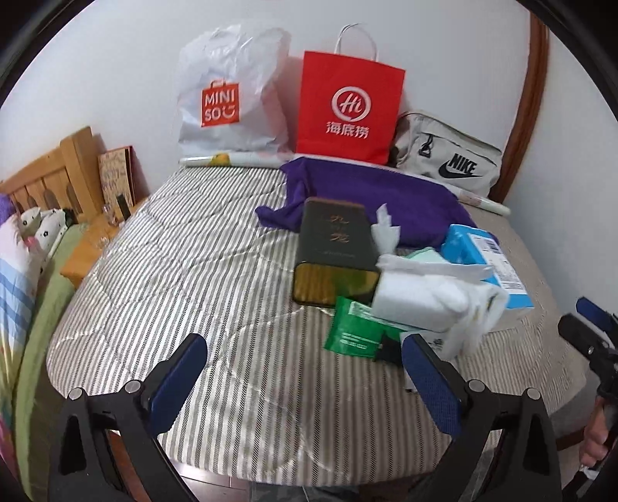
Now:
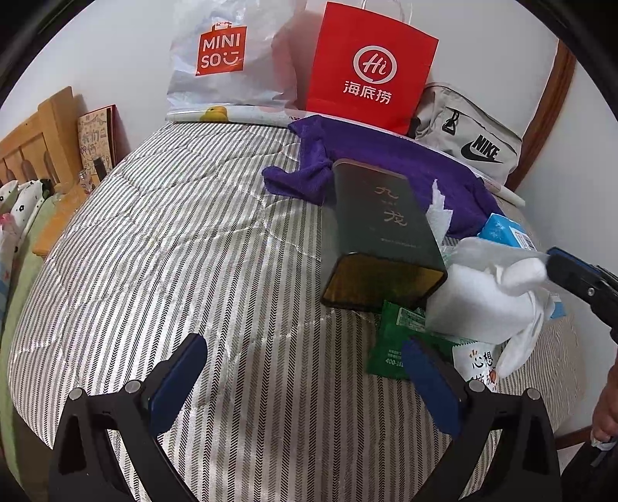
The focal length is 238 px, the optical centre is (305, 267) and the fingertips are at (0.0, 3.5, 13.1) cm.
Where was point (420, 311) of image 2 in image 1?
[369, 304]
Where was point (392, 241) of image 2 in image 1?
[335, 253]
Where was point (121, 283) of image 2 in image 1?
[153, 290]
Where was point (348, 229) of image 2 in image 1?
[303, 248]
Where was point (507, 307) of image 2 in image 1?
[435, 301]
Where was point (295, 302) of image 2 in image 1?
[275, 301]
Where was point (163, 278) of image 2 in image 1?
[184, 286]
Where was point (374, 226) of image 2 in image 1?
[323, 243]
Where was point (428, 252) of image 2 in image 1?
[365, 260]
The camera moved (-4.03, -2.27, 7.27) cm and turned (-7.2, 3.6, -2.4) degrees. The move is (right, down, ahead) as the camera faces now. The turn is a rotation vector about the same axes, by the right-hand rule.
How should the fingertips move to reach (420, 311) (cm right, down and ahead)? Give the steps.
Match in image 1: (369, 304)
Lens distortion: too large to triangulate
Depth ≈ 16.9 cm
Right of the camera ≈ 9.0 cm
Down from the camera ≈ 3.4 cm
From the fingertips = (right, down, depth) - fingertips = (9.0, 3.4, 16.9) - (0.0, 3.5, 13.1) = (9.0, -0.1, 3.8) cm
Would closing now pinch that exact spot? no
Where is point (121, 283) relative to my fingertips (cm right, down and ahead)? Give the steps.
Match in image 1: (153, 290)
Lens distortion: noticeable, but triangulation still works here
Corrected for the turn = (153, 290) rotated by (7.2, -3.6, 2.4) degrees = (131, 253)
Parallax in y = 253 - 283 = -30 px
Pixels from centre = 253 - 267 = -14 px
Depth = (focal length × move down - pixels from centre × move ahead) / parallax = (238 × (-2.27) - (-14) × 7.27) / (-30) = (-540.26 - (-101.78)) / (-30) = -438.48 / (-30) = 14.6 cm
Right of the camera ≈ -14.5 cm
Down from the camera ≈ 1.3 cm
From the fingertips = (right, down, depth) - fingertips = (-14.5, 1.3, 14.6) - (0.0, 3.5, 13.1) = (-14.5, -2.2, 1.5) cm
Would closing now pinch that exact spot? no
